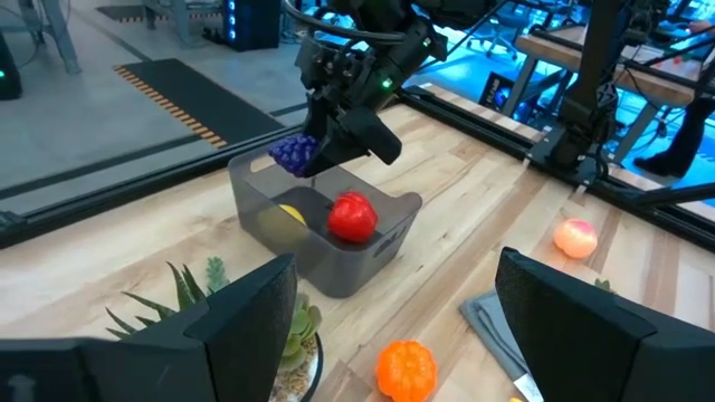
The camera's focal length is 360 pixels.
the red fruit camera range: 421 mm
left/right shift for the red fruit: 21 mm to the left
